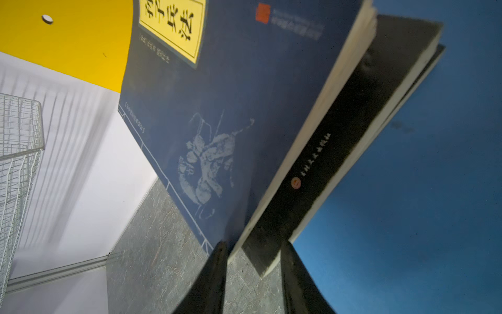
Operator: Someone behind the camera has a finger on the navy book at pixel (x=234, y=79). Should I tell them to slide it right or left to reach the black book at pixel (x=403, y=54)? Return JSON.
Robot: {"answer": "right"}
Operator: Hauling the black book at pixel (x=403, y=54) over to the navy book at pixel (x=234, y=79), which side of the black book at pixel (x=403, y=54) is the leading side, left or right? Return JSON.
Robot: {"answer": "left"}
